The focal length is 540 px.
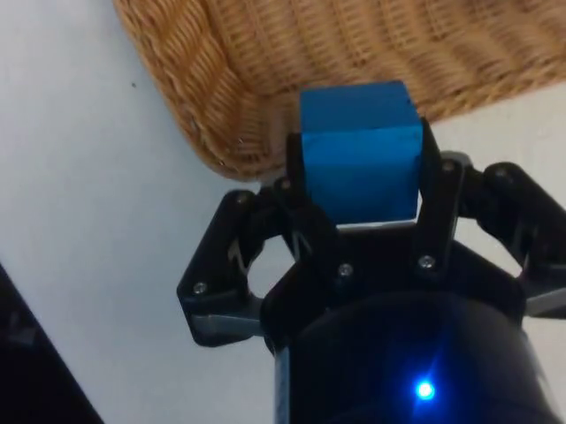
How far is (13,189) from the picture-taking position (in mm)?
412

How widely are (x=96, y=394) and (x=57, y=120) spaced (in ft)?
0.989

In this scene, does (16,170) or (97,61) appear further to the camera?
(16,170)

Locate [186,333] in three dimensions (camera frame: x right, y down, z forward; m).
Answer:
(-0.091, 0.104, 0.498)

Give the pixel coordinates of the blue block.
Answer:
(358, 153)

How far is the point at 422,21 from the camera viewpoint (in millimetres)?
322

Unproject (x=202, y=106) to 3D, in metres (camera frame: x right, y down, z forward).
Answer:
(-0.047, -0.067, 0.311)

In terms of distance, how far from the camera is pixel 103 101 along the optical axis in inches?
14.55

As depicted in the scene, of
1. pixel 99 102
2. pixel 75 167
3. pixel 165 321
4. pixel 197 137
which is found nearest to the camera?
pixel 197 137

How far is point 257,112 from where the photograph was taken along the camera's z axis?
1.131 feet

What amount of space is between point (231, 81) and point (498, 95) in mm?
157

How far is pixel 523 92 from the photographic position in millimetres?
291

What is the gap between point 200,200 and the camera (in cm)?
41.4

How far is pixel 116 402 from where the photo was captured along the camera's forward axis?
55.7cm

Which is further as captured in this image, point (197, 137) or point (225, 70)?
point (225, 70)

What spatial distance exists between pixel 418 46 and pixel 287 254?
19.3 centimetres

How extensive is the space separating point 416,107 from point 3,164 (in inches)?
11.77

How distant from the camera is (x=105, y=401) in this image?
556 millimetres
